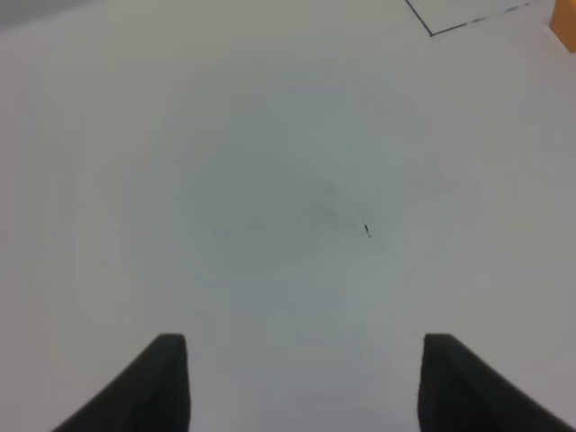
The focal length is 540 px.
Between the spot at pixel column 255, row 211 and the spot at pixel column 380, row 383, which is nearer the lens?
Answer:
The spot at pixel column 380, row 383.
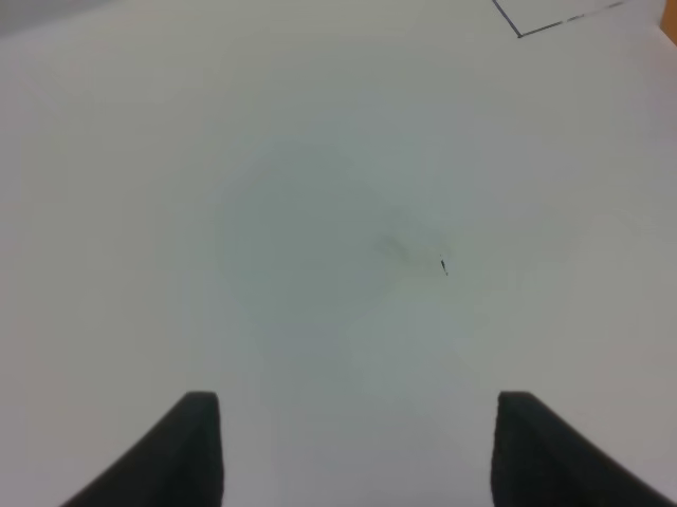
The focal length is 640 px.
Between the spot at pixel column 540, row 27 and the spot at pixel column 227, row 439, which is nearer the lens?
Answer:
The spot at pixel column 227, row 439.
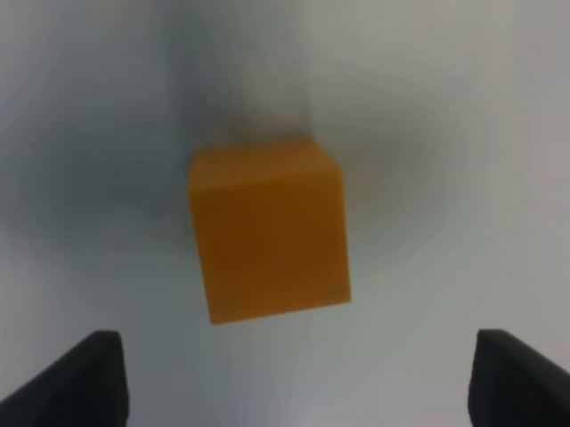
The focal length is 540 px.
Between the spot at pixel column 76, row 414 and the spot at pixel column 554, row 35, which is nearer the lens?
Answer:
The spot at pixel column 76, row 414.
